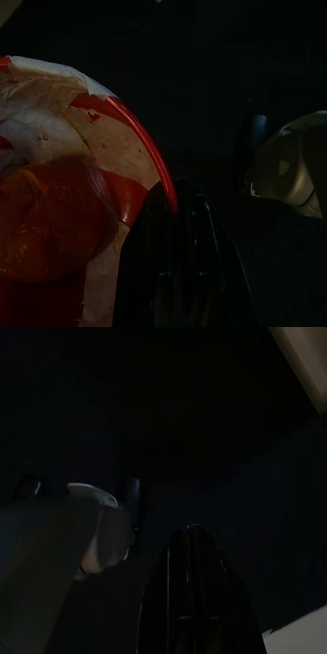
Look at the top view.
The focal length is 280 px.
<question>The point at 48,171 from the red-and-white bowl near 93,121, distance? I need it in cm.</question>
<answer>3.4 centimeters</answer>
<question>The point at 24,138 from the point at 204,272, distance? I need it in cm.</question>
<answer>11.8 centimeters</answer>
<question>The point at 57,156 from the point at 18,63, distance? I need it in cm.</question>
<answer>6.8 centimeters</answer>
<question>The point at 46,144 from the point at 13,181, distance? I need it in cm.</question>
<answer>2.5 centimeters</answer>
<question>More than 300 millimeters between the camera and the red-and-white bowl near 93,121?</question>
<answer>No</answer>
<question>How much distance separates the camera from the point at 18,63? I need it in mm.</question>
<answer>85 millimeters</answer>
